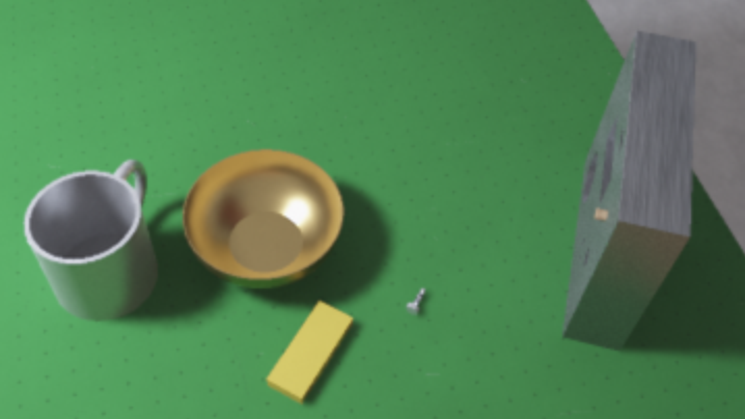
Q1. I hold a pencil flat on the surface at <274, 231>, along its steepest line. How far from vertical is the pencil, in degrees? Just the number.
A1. 90

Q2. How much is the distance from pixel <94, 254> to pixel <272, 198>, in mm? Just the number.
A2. 150

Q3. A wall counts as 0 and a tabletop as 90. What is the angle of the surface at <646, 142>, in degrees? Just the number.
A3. 90

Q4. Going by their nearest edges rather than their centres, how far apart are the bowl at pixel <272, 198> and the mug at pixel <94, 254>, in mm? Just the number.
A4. 26

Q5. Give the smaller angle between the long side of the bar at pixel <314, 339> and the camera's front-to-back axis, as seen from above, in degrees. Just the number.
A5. 25

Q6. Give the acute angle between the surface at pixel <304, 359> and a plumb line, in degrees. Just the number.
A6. 90

